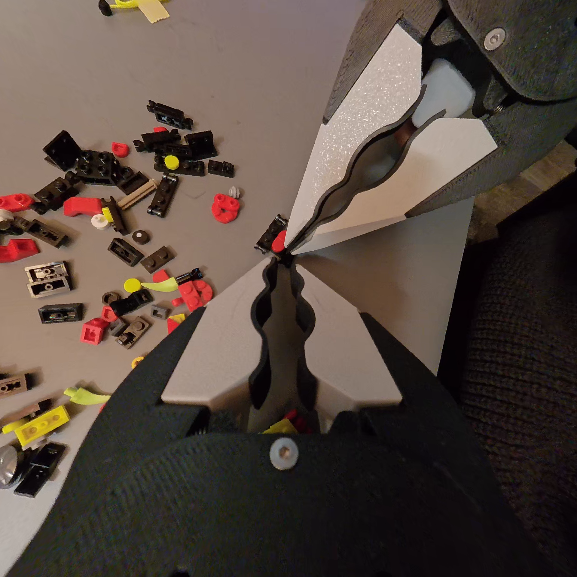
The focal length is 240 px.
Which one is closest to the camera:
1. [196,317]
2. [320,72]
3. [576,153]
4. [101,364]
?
[196,317]

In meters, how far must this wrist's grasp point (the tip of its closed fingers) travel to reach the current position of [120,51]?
0.180

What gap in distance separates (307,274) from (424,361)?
0.382 feet

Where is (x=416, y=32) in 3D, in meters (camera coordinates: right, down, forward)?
(0.048, -0.097, 0.091)

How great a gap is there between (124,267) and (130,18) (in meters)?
0.176

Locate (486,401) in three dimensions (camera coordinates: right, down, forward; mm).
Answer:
(109, 62, 134)

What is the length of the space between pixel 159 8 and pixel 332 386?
26.8 centimetres

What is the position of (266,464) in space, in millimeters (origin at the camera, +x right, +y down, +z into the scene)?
(-4, 35, 49)

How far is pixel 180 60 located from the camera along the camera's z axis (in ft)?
0.555

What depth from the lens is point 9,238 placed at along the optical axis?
124 millimetres

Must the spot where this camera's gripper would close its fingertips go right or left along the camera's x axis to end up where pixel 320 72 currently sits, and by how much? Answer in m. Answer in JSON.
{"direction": "right", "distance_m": 0.026}

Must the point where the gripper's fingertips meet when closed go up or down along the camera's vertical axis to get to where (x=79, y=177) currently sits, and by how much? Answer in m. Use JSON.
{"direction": "up", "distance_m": 0.047}

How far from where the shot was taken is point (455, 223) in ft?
0.671

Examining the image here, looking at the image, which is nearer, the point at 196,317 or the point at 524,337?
the point at 196,317

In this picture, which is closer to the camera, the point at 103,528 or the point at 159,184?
the point at 103,528

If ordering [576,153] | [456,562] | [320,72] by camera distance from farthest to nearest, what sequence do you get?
[576,153], [320,72], [456,562]

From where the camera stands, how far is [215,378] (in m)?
0.069

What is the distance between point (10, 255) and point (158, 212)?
72 mm

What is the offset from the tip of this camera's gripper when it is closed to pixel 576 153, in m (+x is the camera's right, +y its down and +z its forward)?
(1.789, -0.824, 1.351)

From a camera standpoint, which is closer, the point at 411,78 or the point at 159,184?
the point at 411,78

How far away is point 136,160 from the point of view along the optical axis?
0.487 ft

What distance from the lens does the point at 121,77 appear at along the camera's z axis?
6.15 inches

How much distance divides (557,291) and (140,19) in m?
0.326

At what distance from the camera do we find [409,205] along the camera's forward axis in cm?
11.3

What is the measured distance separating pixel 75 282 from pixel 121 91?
125mm

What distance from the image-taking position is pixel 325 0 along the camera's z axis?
0.218 metres

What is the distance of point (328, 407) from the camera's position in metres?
0.071
